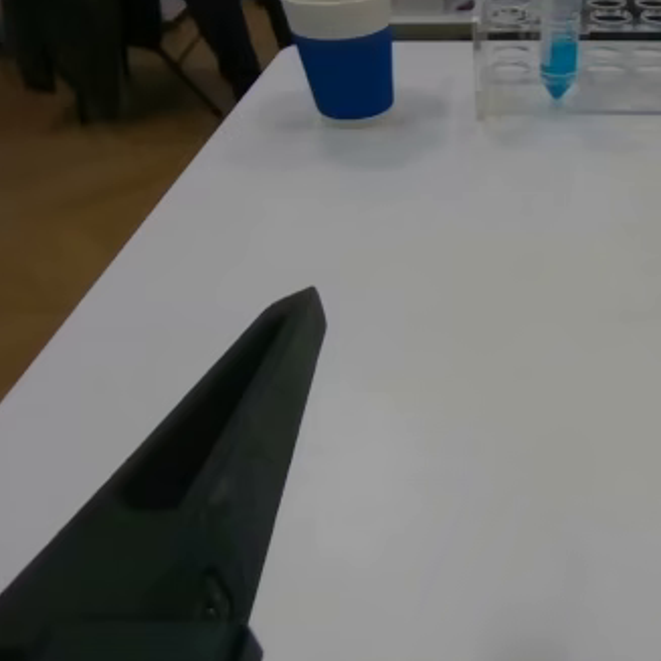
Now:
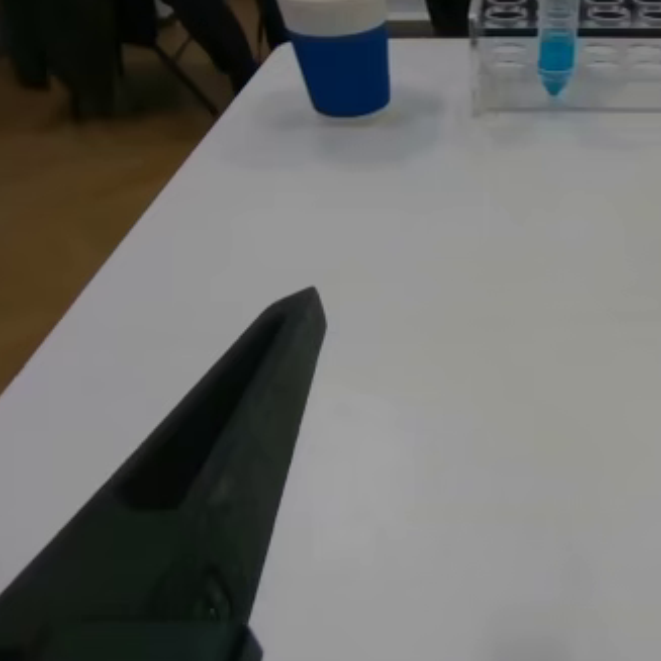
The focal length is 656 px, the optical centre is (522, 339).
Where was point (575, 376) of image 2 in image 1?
[576, 378]
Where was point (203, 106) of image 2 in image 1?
[207, 108]
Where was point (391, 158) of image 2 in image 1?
[394, 161]
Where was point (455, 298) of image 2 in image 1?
[457, 299]
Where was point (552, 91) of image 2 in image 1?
[556, 95]
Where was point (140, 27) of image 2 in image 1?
[145, 30]
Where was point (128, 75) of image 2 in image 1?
[133, 78]
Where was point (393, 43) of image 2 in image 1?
[397, 46]
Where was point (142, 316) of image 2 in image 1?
[146, 317]
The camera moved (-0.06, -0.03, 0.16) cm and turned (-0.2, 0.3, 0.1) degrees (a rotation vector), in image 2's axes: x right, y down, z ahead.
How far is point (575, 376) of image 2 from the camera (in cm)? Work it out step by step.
Match in image 1: (576, 378)
Lens distortion: small
Corrected for the turn = (576, 378) rotated by (0.2, -0.3, -0.1) degrees = (573, 376)
Shift in x = 573 − 575 = -2 px, too small to triangulate
Estimated depth ≈ 30.3 cm
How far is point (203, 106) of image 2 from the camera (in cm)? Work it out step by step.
Match in image 1: (207, 108)
Lens distortion: small
Corrected for the turn = (207, 108) rotated by (0.2, -0.3, -0.1) degrees = (202, 105)
Shift in x = 202 − 203 = -1 px, too small to triangulate
Estimated depth ≈ 217.0 cm
